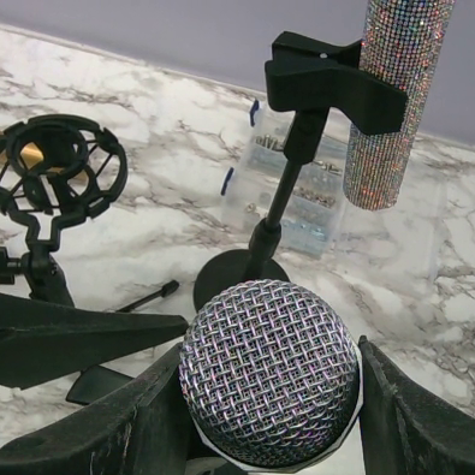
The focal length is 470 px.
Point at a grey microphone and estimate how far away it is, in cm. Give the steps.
Location: (271, 372)
Endpoints: (270, 280), (270, 471)
Size in pixels = 471 - 280 = 191 px
Actual size ≈ 4.6 cm
Distance = focal length × actual size / size in pixels = 470 × 4.6 / 191 = 11.3 cm
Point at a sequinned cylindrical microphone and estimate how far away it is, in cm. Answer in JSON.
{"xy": [404, 35], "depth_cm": 21.9}
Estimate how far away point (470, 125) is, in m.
0.71
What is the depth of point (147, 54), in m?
0.63
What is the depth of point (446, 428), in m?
0.08
